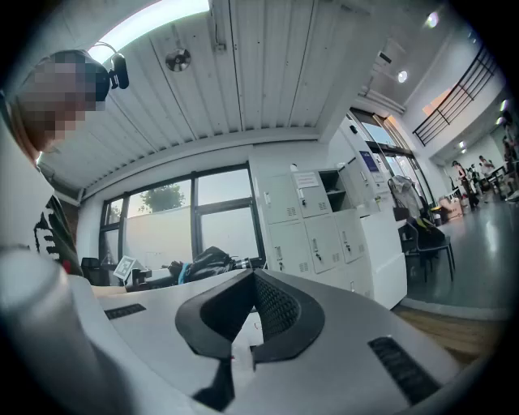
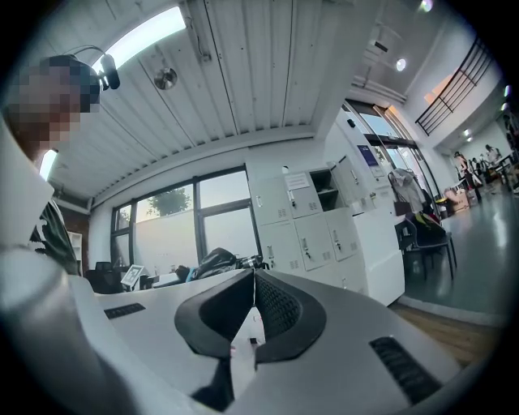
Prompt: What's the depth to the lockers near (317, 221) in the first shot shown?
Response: 1.0 m

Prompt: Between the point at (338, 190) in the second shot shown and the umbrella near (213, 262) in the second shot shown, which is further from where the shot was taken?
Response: The point at (338, 190) in the second shot shown

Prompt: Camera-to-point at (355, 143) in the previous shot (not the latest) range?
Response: 1.9 m

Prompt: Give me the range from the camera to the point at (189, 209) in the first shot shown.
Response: 1.7 m

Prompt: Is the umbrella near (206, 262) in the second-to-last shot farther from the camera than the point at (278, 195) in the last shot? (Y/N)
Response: N

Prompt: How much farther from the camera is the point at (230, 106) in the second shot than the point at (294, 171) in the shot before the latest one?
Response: 0.2 m

